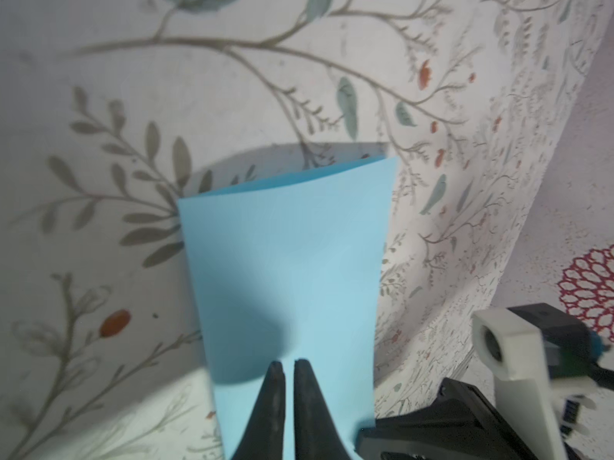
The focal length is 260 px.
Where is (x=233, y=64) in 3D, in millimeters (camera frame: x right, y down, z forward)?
(-19, -40, 65)

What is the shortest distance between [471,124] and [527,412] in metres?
0.174

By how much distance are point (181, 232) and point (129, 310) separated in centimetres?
2.4

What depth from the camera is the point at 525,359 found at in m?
0.151

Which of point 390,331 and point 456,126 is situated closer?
point 456,126

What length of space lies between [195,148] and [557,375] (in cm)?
21.1

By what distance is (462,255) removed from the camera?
28.4cm

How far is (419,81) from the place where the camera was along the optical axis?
12.5 centimetres

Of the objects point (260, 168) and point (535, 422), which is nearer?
point (260, 168)

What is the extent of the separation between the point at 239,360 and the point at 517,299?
0.691 m

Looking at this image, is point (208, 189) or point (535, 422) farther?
point (535, 422)

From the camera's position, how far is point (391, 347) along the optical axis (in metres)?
0.224

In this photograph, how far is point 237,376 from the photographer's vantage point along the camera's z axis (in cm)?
10.0

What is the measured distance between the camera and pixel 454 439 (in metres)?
0.168

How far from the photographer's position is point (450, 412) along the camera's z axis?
0.186 m

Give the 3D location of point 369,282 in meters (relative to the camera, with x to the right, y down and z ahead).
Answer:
(0.033, 0.027, 0.142)

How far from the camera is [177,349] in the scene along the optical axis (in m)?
0.081

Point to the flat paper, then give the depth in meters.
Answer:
[284, 259], 0.094 meters
